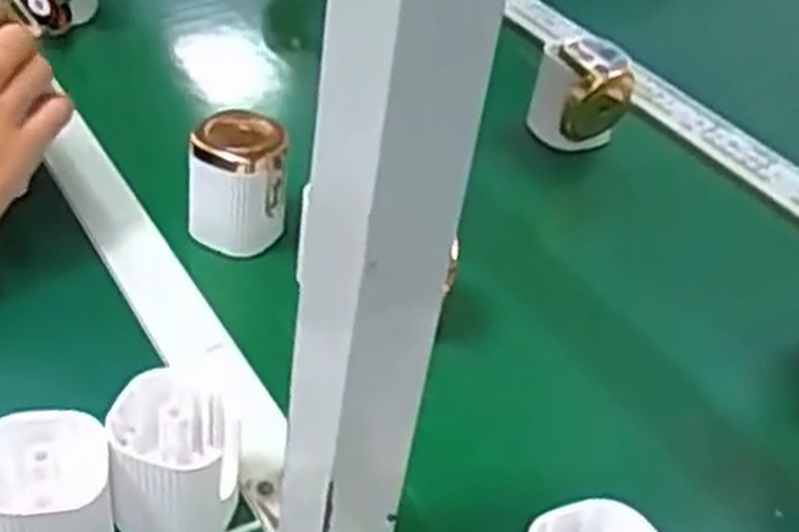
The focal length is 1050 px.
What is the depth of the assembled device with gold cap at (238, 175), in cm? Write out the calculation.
Edges: (241, 109), (236, 259)
Physical size ≈ 9.3 cm
Apparent size = √((241 - 236)² + (259 - 109)²) = 150 px
Depth = focal length · physical size / apparent size = 1050 · 9.3 / 150 = 65.1 cm
